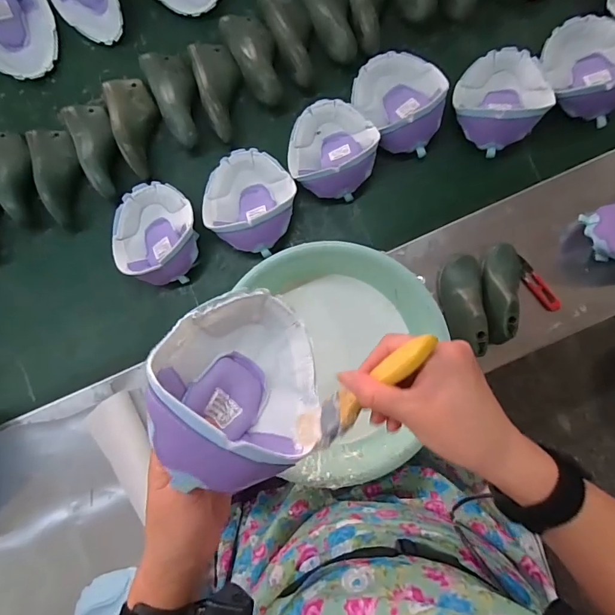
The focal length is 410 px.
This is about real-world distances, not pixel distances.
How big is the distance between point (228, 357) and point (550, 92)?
0.66 metres

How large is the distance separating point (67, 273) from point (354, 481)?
574 mm

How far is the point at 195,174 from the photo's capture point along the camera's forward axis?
26.85 inches

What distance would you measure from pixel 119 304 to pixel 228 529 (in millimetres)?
402

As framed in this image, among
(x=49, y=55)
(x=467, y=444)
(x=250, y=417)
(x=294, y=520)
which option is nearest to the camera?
(x=467, y=444)

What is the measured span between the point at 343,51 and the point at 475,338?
49.6cm

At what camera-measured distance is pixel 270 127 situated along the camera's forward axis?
697mm

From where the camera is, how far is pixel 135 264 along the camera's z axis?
646mm

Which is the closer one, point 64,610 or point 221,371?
point 221,371

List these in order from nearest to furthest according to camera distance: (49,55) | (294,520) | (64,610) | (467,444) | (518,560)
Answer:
1. (467,444)
2. (518,560)
3. (294,520)
4. (64,610)
5. (49,55)

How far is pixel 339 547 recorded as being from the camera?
1.271ft

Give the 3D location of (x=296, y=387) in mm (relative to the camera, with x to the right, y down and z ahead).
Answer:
(-10, 72, 368)

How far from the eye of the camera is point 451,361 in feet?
0.89

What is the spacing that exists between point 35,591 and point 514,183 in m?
0.98

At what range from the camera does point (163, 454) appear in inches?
11.11

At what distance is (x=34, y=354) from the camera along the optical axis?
0.67 m

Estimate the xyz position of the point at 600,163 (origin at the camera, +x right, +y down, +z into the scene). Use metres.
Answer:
(0.476, -0.234, 0.658)

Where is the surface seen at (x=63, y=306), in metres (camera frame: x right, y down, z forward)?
(-0.412, -0.003, 0.683)

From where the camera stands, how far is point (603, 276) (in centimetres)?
63.8

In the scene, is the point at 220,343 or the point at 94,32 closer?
the point at 220,343

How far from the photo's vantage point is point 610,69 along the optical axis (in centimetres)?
64.1

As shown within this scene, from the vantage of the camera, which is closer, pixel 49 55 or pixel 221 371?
pixel 221 371

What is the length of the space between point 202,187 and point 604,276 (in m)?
0.66
